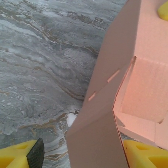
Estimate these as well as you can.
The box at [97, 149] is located 1.0 cm from the end effector's fingertips.
